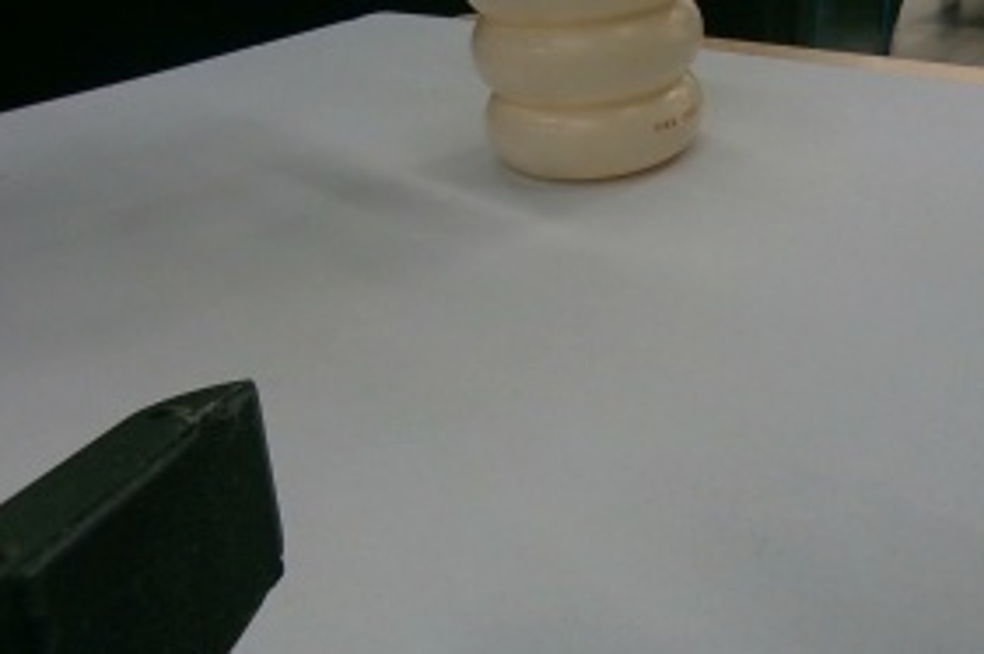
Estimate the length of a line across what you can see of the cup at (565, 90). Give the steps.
Physical size ≈ 9.2 cm
Endpoints: (488, 90), (698, 90)
Size in the image = 698 − 488 = 210 px
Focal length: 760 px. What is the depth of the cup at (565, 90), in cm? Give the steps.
Depth = focal length × physical size ÷ size in the image = 760 × 9.2 ÷ 210 = 33.3 cm
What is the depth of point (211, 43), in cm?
66.3
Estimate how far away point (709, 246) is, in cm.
28.2
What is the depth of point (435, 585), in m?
0.17
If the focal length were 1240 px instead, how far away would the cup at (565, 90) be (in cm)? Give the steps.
Depth = focal length × physical size ÷ size in the image = 1240 × 9.2 ÷ 210 = 54.3 cm
